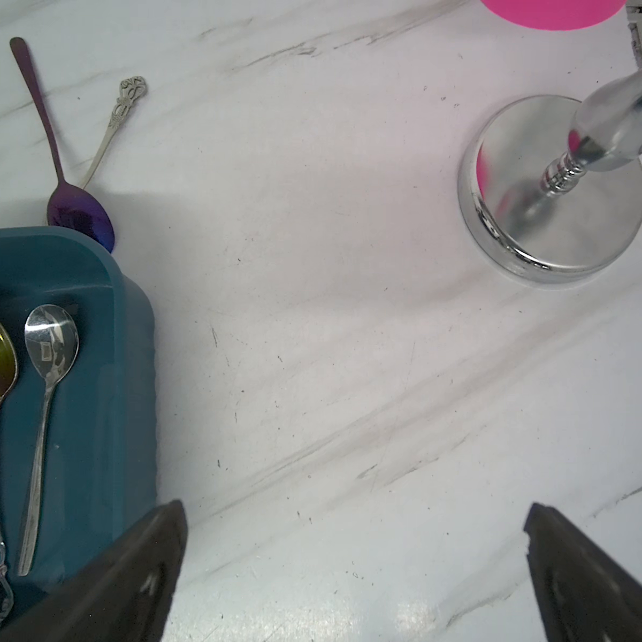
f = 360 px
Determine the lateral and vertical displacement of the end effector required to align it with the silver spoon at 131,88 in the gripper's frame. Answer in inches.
Left by 7.6 inches, then up by 4.6 inches.
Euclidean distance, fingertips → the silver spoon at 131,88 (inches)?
14.6 inches.
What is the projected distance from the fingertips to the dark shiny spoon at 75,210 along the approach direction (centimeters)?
21.1 centimeters.
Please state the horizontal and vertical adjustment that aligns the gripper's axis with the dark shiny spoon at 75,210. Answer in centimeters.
Left by 21.1 centimeters, then up by 3.7 centimeters.
